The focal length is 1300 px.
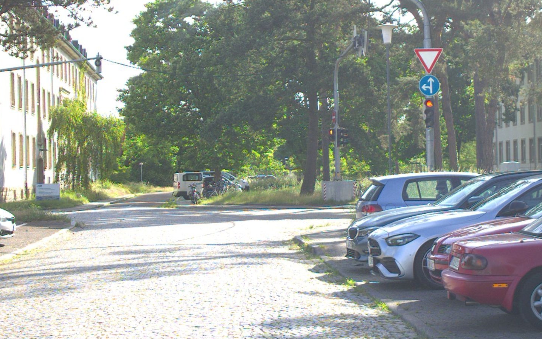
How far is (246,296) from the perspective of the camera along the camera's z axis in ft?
52.6

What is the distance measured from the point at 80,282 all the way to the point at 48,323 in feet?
16.7

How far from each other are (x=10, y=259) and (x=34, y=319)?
11.2m

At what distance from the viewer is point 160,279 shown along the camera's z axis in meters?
18.7

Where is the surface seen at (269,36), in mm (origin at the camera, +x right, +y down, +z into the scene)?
(-48, -6413, 63030)

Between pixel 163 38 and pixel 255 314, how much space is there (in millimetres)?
65198

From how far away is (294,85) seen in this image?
214ft

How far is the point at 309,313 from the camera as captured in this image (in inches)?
561

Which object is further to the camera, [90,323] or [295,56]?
[295,56]

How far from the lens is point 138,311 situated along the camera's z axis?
562 inches

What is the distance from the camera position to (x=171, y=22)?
78.9 meters

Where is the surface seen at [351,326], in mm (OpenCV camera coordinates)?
(810, 1575, 13095)

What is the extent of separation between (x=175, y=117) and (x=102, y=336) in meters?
67.3

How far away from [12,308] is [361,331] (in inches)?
175

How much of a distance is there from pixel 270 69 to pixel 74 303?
5024cm

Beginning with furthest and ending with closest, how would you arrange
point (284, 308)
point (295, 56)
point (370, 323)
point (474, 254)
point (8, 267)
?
point (295, 56) → point (8, 267) → point (284, 308) → point (370, 323) → point (474, 254)

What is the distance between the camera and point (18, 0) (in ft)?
130

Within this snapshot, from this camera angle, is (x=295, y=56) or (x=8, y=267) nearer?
(x=8, y=267)

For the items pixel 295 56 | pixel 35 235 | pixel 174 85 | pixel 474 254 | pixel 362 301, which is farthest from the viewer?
pixel 174 85

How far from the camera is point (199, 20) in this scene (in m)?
78.9

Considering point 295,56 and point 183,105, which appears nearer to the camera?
point 295,56

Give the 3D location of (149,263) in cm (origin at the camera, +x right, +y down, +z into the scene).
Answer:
(-209, 160, 2224)

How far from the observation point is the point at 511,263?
1223 cm
